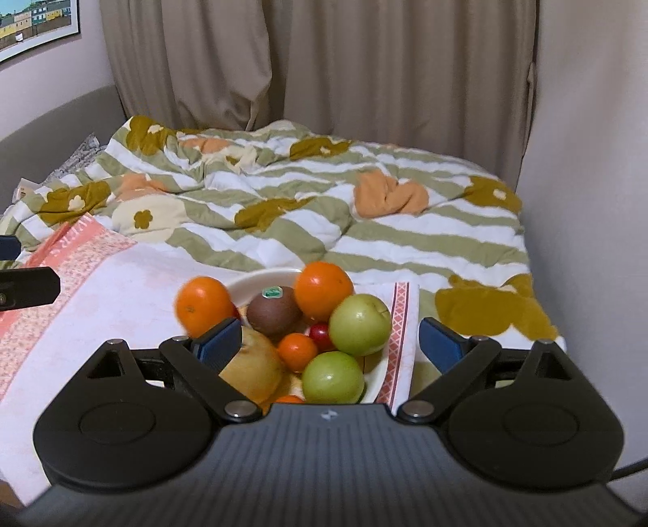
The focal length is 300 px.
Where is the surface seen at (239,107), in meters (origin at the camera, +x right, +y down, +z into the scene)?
(-0.421, -0.681, 1.289)

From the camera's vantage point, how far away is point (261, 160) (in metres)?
1.059

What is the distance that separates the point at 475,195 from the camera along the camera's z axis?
85.7 centimetres

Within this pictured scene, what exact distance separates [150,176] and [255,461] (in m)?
1.123

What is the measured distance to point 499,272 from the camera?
1.969ft

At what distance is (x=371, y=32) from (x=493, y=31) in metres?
0.509

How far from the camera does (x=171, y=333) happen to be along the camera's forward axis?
12.00 inches

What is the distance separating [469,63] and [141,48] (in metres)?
1.621

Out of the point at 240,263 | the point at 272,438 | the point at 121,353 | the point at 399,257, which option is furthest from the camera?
the point at 399,257

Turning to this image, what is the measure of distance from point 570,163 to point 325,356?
88.5cm

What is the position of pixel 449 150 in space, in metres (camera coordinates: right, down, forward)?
(0.554, -0.452, 1.243)

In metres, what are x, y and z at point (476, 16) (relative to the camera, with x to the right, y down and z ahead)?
(0.587, -0.918, 0.809)

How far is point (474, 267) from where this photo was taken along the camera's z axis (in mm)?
631

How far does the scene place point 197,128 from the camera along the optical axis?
53.78 inches

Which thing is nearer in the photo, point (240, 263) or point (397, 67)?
point (240, 263)

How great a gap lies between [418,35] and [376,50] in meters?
0.193

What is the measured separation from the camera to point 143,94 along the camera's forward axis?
132.4 centimetres

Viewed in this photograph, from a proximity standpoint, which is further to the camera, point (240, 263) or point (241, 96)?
point (241, 96)

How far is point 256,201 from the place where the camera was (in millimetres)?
845

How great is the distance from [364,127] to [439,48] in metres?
0.508

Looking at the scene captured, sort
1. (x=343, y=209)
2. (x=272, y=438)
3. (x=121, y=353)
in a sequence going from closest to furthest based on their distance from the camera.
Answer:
(x=272, y=438), (x=121, y=353), (x=343, y=209)

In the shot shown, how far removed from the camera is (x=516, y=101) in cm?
92.0

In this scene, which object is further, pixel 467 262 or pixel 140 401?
pixel 467 262
